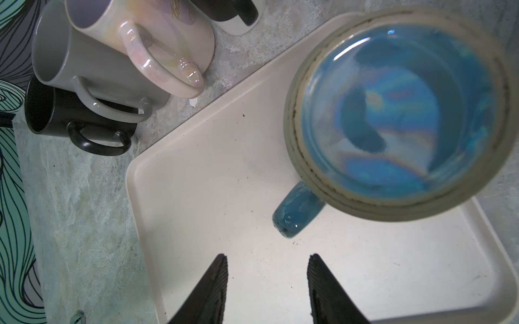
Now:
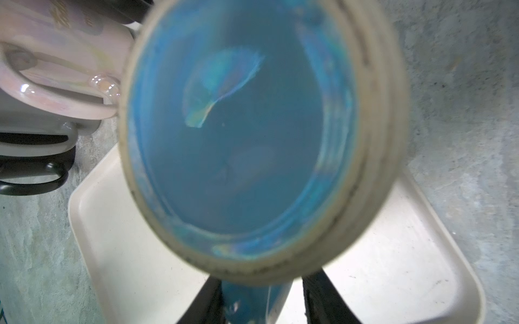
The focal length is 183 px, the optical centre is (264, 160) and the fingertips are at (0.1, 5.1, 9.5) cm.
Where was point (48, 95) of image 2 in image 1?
[158, 69]
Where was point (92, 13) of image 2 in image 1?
[193, 8]
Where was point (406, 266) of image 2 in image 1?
[449, 260]
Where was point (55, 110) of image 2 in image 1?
[156, 82]
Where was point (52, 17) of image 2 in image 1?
[171, 9]
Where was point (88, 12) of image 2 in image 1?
[191, 6]
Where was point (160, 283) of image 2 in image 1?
[205, 250]
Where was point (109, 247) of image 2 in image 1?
[159, 214]
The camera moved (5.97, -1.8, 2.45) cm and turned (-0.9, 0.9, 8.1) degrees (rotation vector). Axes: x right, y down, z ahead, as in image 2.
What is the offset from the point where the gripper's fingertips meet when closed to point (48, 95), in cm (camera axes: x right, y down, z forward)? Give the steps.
Same point in image 1: (158, 69)
Lens distortion: small
Corrected for the turn = (158, 69) rotated by (0.9, -0.9, -8.1) degrees = (141, 81)
Shift in x = 141 - 48 = 93 px
Pixels from centre = 141 - 264 = -123 px
Depth = (focal length * move right - pixels from centre * move ahead) / shift = (183 * 5.97 - (-123) * 2.45) / 93 = (1092.51 - (-301.35)) / 93 = 1393.86 / 93 = 15.0 cm
Right of the camera: about -17.8 cm
Down from the camera: about -4.9 cm
Offset = (right, down, depth) - fingertips = (-17.8, -4.9, 15.0) - (0.1, 5.1, 9.5) = (-17.9, -10.0, 5.5) cm
Is that point where the fingertips would close? no
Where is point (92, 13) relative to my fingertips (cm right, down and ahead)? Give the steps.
Same point in image 1: (193, 8)
Lens distortion: small
Corrected for the turn = (193, 8) rotated by (0.9, -0.9, -8.1) degrees = (167, 14)
Shift in x = 167 - 92 = 75 px
Pixels from centre = 167 - 264 = -97 px
Depth = (focal length * move right - pixels from centre * move ahead) / shift = (183 * 5.97 - (-97) * 2.45) / 75 = (1092.51 - (-237.65)) / 75 = 1330.16 / 75 = 17.7 cm
Right of the camera: about -16.7 cm
Down from the camera: about -13.3 cm
Offset = (right, down, depth) - fingertips = (-16.7, -13.3, 17.7) - (0.1, 5.1, 9.5) = (-16.8, -18.4, 8.2) cm
Is that point where the fingertips would close? no
